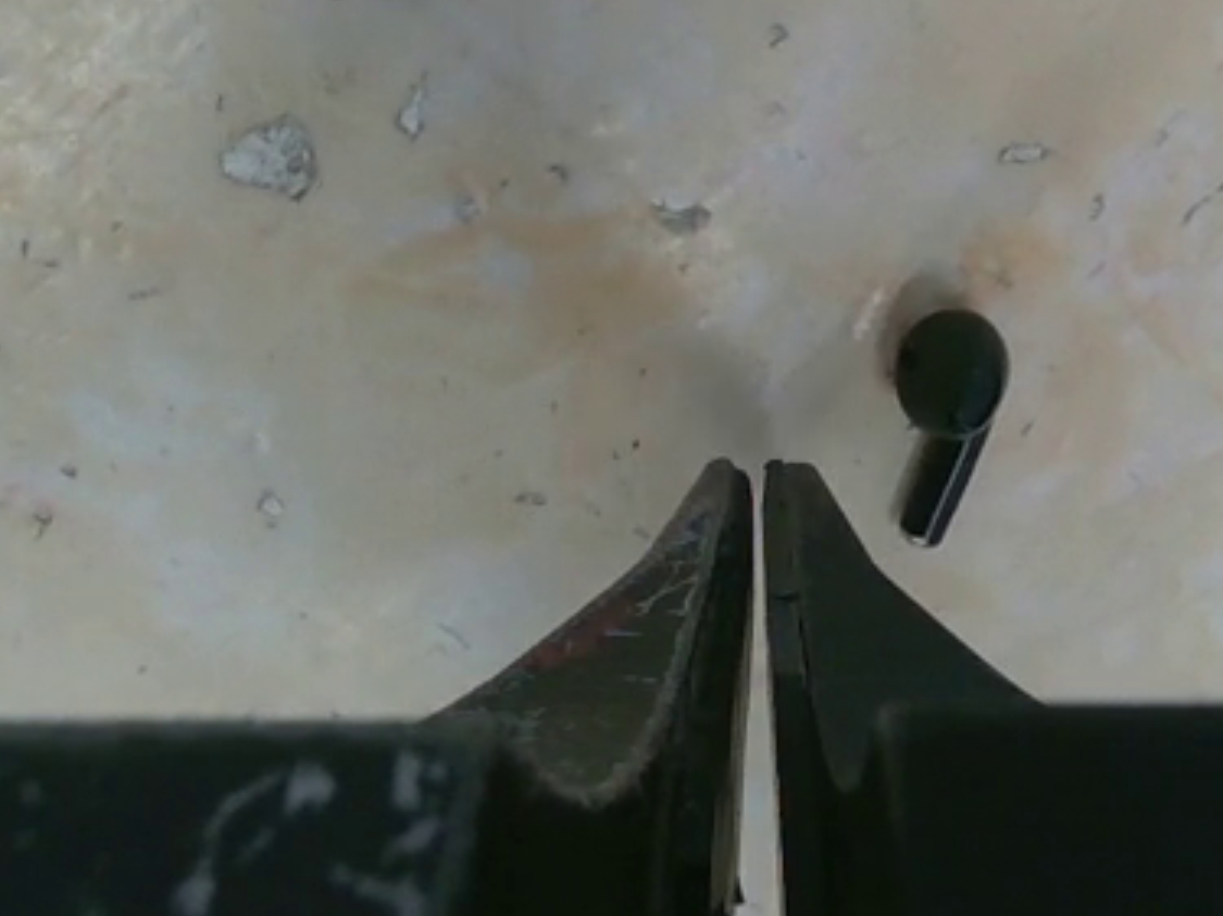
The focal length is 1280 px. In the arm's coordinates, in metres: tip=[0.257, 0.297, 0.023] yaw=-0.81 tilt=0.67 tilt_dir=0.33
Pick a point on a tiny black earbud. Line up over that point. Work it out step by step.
Tiny black earbud: at (950, 353)
Where the gripper would land: (741, 459)
Offset right in the picture ≈ 0.024 m
Offset up in the picture ≈ 0.013 m
Picture right, in the arm's axes = (cos(yaw), sin(yaw)) = (cos(-0.81), sin(-0.81)) = (0.689, -0.724)
Picture up, in the arm's axes = (-sin(yaw), cos(yaw)) = (0.724, 0.689)
Move = offset right × picture right + offset up × picture up = 0.024 × (0.689, -0.724) + 0.013 × (0.724, 0.689) = (0.026, -0.008) m
New position = tip + move = (0.257, 0.297) + (0.026, -0.008) = (0.283, 0.289) m
Length of the move = √(0.026² + (-0.008)²) = 0.027 m
Already lined up (within 0.02 m)? 0.027 ≥ 0.02, so no
